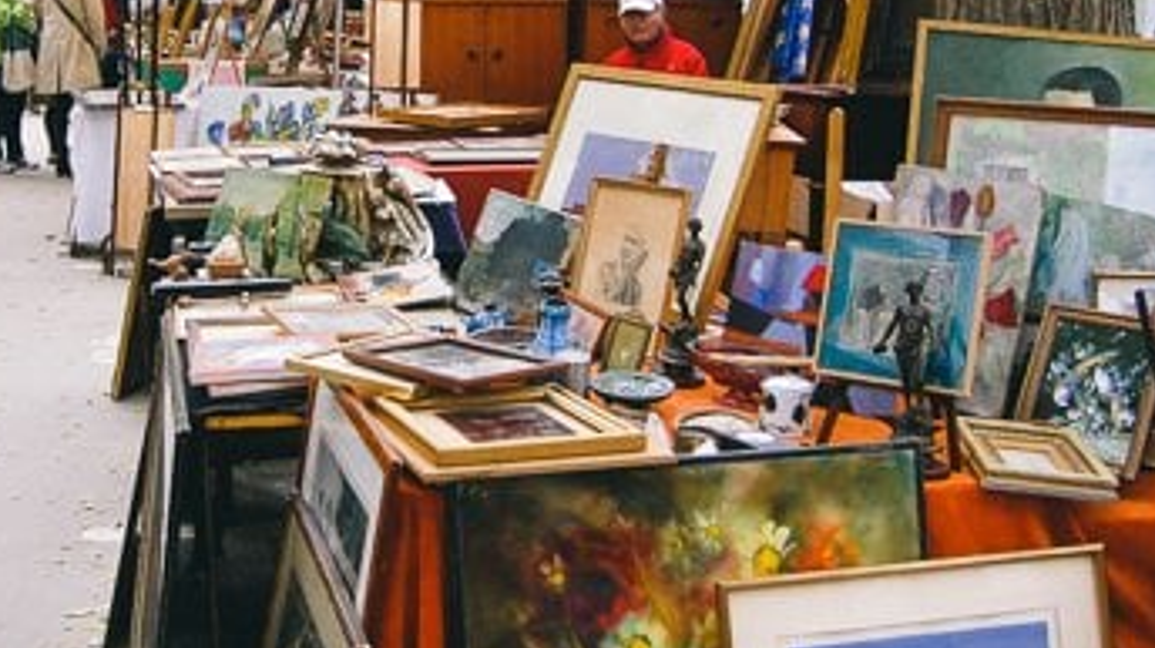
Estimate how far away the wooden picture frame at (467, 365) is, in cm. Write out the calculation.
Edges: (345, 359), (566, 367)
Physical span: about 38.5 cm
Apparent span = sqrt((566 - 345)^2 + (367 - 359)^2) = 221 px
Focal length: about 1820 px
Depth = focal length * physical span / apparent span = 1820 * 38.5 / 221 = 317.1 cm
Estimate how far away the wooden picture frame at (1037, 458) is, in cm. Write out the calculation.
Edges: (961, 457), (1116, 473)
Physical span: about 25.8 cm
Apparent span = sqrt((1116 - 961)^2 + (473 - 457)^2) = 156 px
Depth = focal length * physical span / apparent span = 1820 * 25.8 / 156 = 301.0 cm
